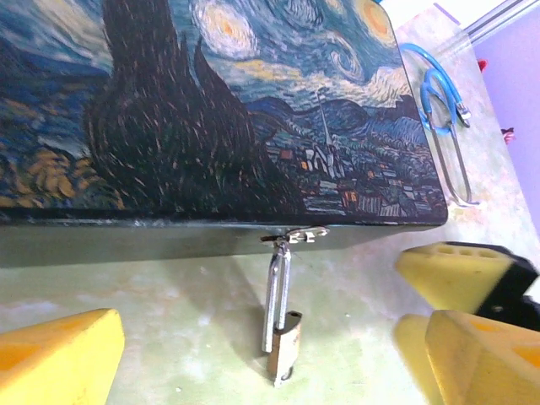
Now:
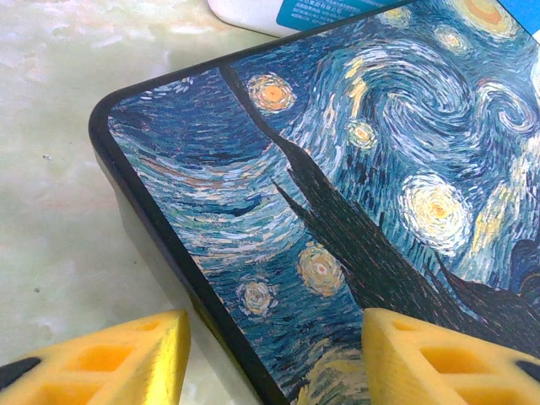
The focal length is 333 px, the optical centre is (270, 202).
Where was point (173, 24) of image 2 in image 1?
out of view
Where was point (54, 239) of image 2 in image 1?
out of view
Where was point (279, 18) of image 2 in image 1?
out of view
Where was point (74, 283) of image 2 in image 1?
out of view
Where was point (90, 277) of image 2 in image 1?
out of view
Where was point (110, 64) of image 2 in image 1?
out of view
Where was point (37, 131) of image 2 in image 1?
out of view
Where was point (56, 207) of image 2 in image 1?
out of view
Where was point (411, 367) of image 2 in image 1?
on the gripper
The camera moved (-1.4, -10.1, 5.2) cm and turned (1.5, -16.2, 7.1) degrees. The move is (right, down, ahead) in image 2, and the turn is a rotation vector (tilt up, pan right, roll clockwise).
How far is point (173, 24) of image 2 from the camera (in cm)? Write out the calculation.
In image 1: out of view, so can't triangulate
Depth: about 22.6 cm
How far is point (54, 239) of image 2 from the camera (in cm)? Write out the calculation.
In image 1: out of view, so can't triangulate
Depth: about 15.5 cm
